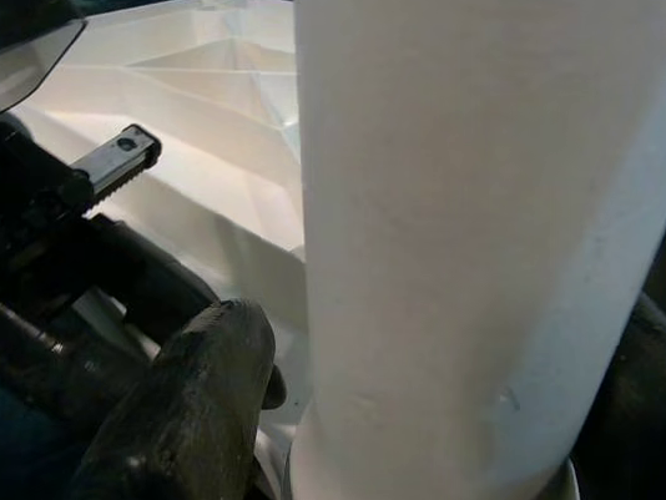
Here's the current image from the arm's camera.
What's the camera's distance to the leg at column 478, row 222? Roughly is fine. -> 0.05 m
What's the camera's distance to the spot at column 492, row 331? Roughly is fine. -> 0.06 m
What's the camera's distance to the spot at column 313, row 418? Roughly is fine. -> 0.07 m
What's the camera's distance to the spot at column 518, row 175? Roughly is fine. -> 0.05 m
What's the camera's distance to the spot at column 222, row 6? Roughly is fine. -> 0.55 m
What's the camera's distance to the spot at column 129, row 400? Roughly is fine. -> 0.06 m
